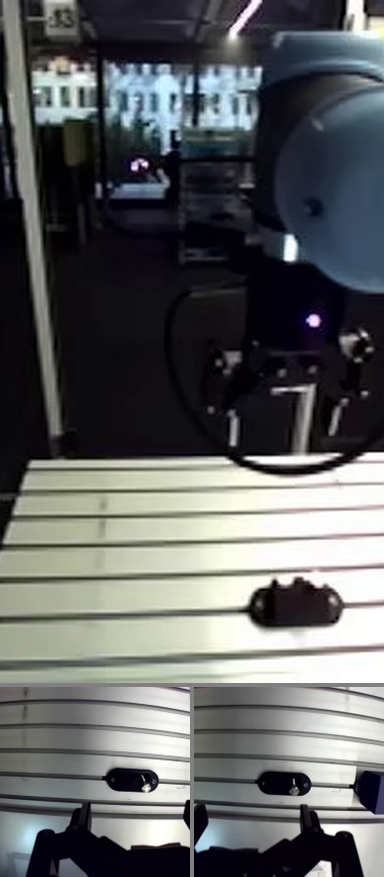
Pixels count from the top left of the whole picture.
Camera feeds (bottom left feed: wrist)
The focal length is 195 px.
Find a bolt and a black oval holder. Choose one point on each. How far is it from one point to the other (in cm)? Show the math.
Bolt: pixel (146, 788), depth ≈ 36.9 cm
Black oval holder: pixel (132, 779), depth ≈ 37.5 cm
Gap across the image ≈ 3.1 cm
Depth gap = 37.5 - 36.9 = 0.6 cm
Straight-line distance = √(gap across the image² + depth gap²) = √(3.1² + 0.6²) = 3.2 cm
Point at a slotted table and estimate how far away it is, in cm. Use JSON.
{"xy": [68, 737], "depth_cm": 36.5}
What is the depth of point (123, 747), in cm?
37.4
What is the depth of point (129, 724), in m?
0.365
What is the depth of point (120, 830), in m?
0.402
